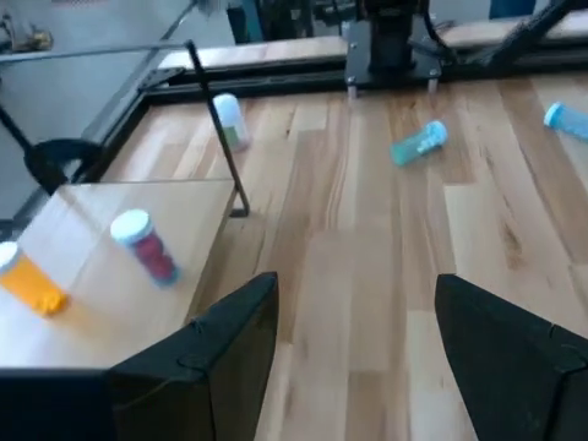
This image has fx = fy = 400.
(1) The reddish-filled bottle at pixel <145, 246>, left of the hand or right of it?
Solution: left
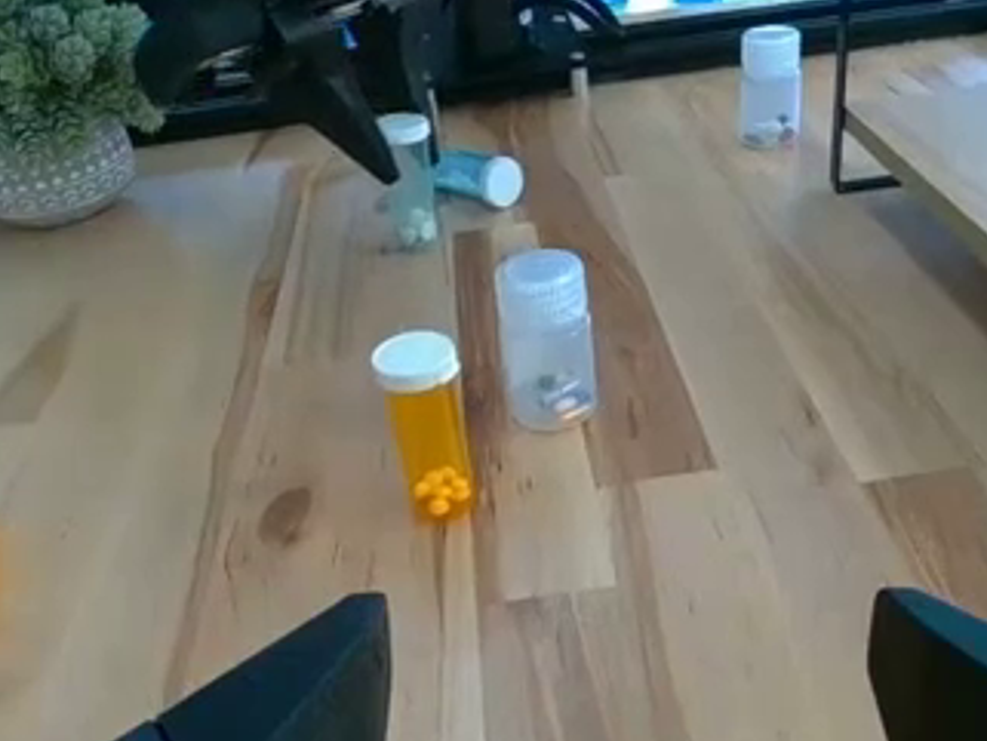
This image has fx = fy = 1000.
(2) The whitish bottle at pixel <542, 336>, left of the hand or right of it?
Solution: left
